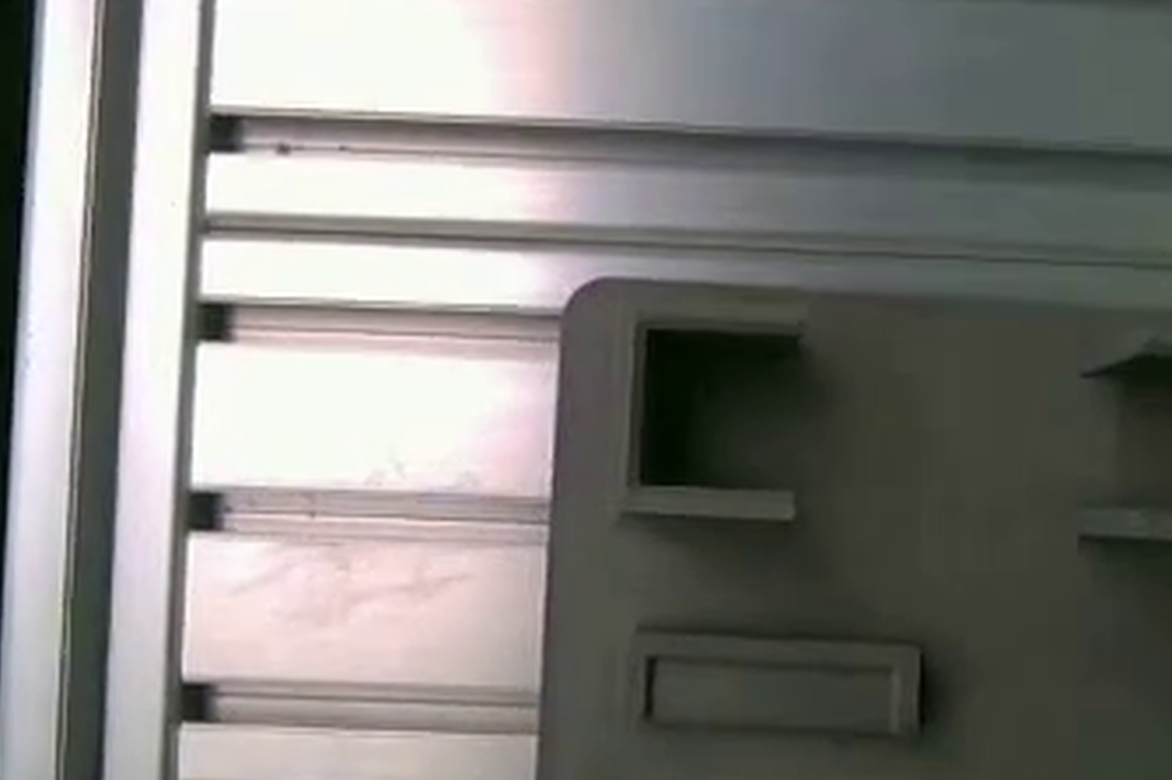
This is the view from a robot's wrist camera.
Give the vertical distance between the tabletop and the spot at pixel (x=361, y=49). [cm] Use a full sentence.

Relative to the tabletop, the height of the spot at pixel (x=361, y=49) is 0.0 cm.

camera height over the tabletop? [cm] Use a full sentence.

The lens's height over the tabletop is 29.2 cm.

